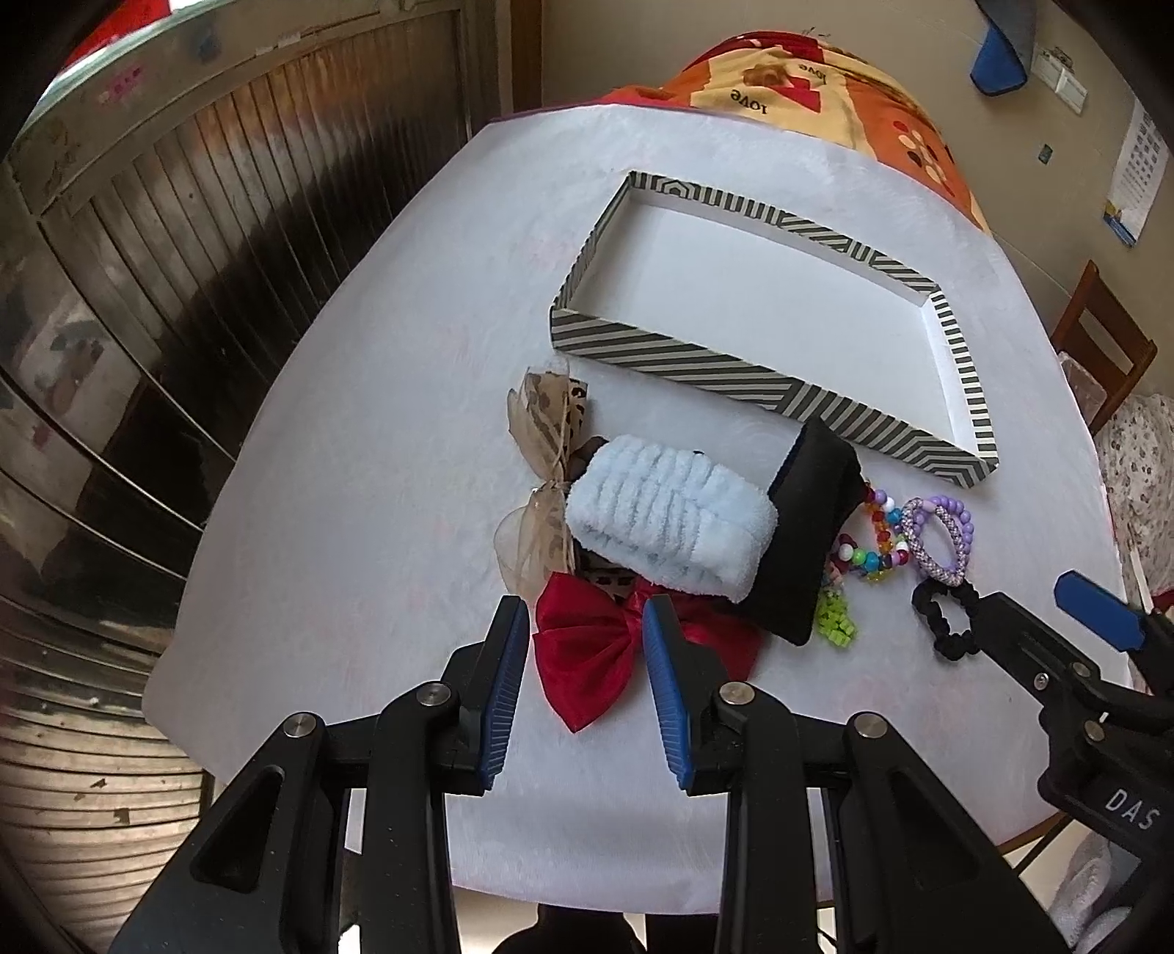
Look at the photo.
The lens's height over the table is 0.214 m.
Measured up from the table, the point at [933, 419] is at 0.000 m.
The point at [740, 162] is 0.029 m above the table.
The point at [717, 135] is 0.044 m above the table.
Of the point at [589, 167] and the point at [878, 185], the point at [878, 185] is higher.
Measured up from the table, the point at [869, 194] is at 0.042 m.
